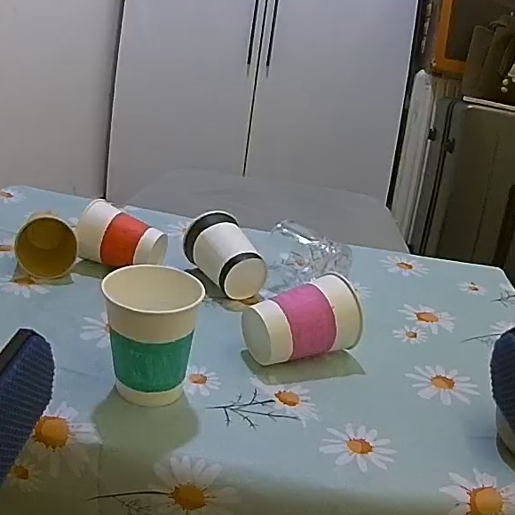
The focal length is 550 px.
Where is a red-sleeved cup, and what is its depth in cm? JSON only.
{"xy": [124, 233], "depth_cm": 58.6}
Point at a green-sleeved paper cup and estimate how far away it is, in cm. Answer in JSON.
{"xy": [153, 336], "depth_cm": 35.7}
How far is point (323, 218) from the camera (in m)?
1.040
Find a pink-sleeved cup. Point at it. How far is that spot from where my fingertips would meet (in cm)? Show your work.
Where the fingertips would meet: at (271, 336), depth ~ 12.9 cm
Pink-sleeved cup: at (304, 318), depth ~ 45.6 cm
Forward = object depth - fingertip depth = 45.6 - 12.9 = 32.7 cm
Right of the fingertips ~ 3.0 cm
Down from the fingertips ~ 7.6 cm
Straight-line distance = sqrt(forward**2 + right**2 + down**2) = sqrt(32.7**2 + 3.0**2 + 7.6**2) = 33.7 cm
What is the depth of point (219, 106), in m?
1.845
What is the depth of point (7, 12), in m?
1.182
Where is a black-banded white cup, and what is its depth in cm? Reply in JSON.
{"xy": [226, 256], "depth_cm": 57.3}
